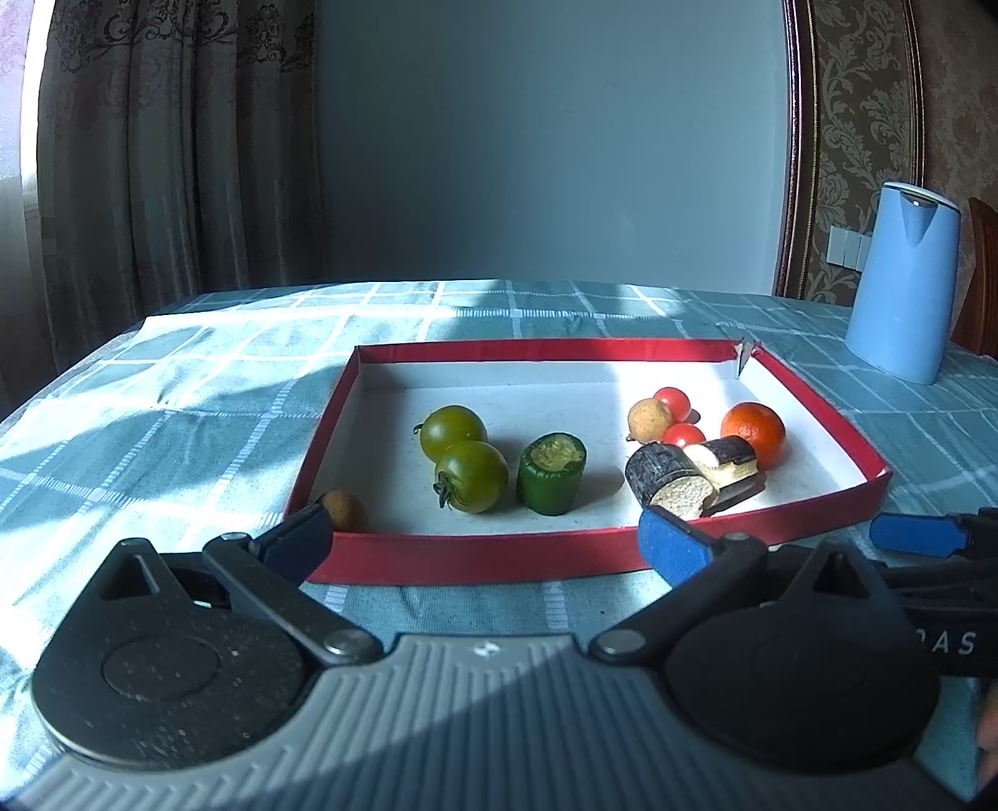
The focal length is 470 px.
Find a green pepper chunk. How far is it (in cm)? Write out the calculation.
Location: (552, 473)
Opposite edges: (537, 513), (561, 432)
Span in pixels = √((561 - 537)² + (513 - 432)²) = 84 px
Actual span ≈ 4.1 cm
Depth = focal length × actual span / span in pixels = 470 × 4.1 / 84 = 22.9 cm
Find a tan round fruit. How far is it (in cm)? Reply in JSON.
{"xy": [649, 420], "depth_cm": 26.5}
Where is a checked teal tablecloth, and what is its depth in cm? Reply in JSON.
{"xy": [156, 425], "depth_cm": 28.1}
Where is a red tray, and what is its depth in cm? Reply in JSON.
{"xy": [473, 564], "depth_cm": 17.3}
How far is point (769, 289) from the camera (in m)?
0.937
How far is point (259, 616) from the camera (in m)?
0.068
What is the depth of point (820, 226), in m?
0.808
